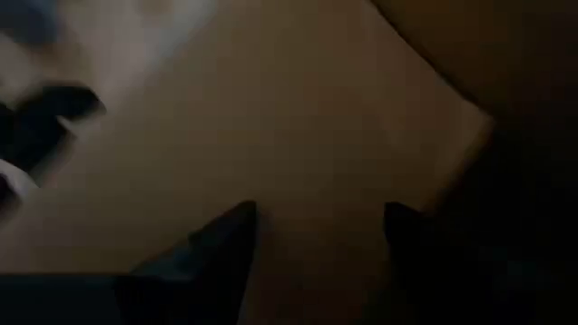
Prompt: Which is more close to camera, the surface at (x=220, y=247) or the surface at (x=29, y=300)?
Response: the surface at (x=29, y=300)

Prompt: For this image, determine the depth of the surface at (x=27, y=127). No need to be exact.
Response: 23cm

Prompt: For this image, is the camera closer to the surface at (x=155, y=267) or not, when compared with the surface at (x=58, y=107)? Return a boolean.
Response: true

